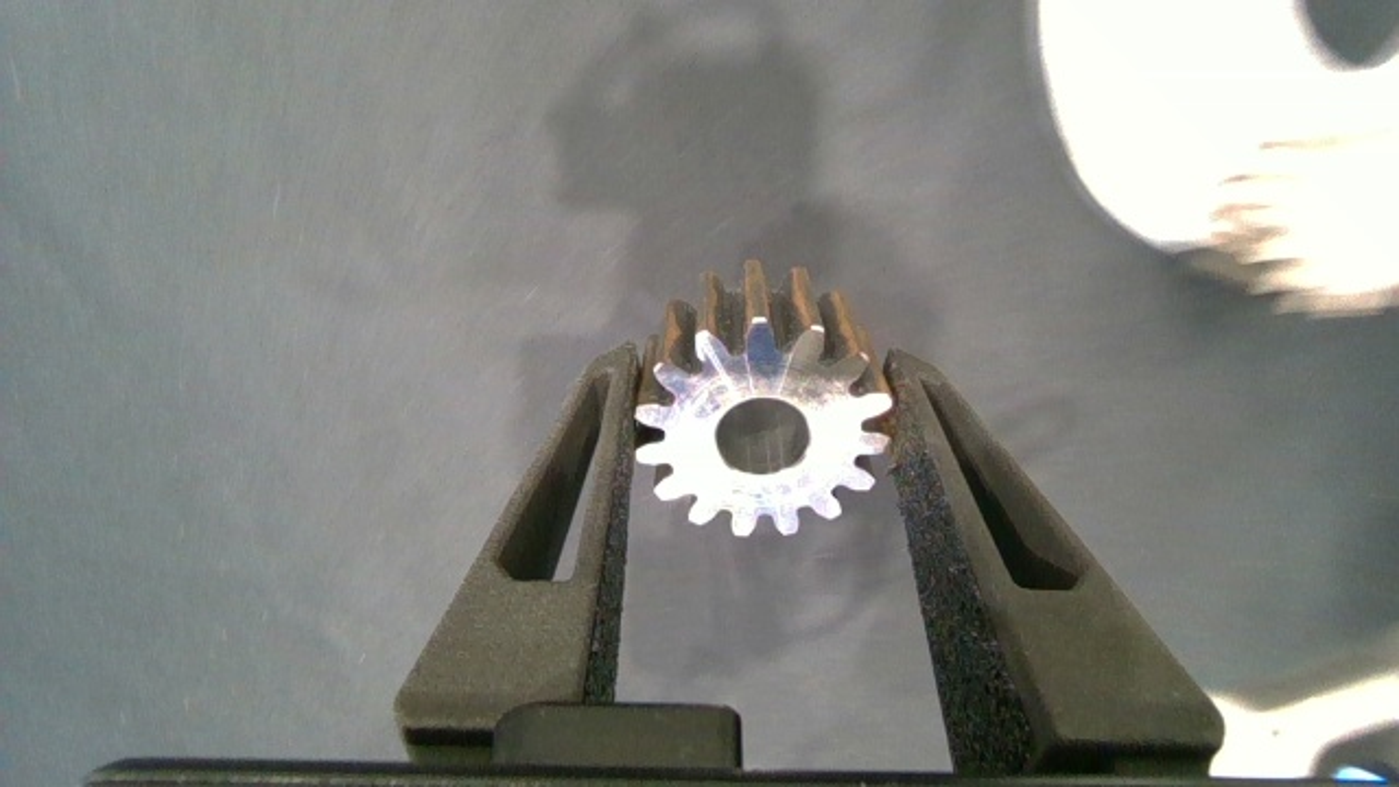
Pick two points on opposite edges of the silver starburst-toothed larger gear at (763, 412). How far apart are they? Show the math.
Physical size ≈ 4.2 cm
Edge pixels: (744, 533), (784, 292)
Size in pixels = √((784 − 744)² + (533 − 292)²) = 244 px
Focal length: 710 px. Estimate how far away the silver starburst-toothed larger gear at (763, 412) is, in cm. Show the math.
Distance from the camera = focal length × physical size / size in pixels = 710 × 4.2 / 244 = 12.2 cm
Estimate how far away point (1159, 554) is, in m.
0.219
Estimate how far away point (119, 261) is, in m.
0.172
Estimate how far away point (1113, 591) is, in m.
0.076
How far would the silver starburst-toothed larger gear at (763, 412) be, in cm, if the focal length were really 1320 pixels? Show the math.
Distance from the camera = focal length × physical size / size in pixels = 1320 × 4.2 / 244 = 22.7 cm
